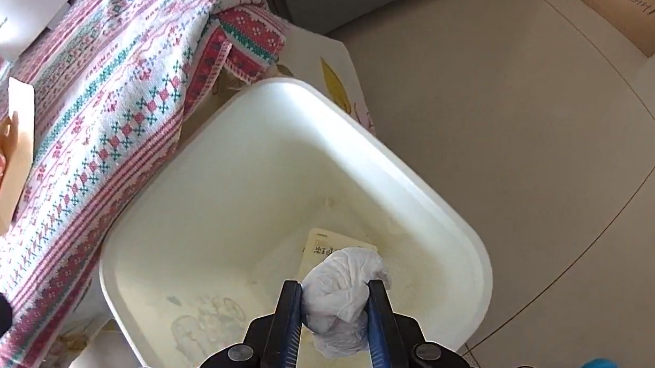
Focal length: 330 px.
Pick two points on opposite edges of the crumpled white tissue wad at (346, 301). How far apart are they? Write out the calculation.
Physical span ≈ 4.3 cm
Edges: (341, 248), (352, 355)
Span in pixels = √((352 - 341)² + (355 - 248)²) = 108 px
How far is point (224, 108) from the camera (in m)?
0.22
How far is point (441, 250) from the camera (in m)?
0.21
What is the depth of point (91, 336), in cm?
25.4
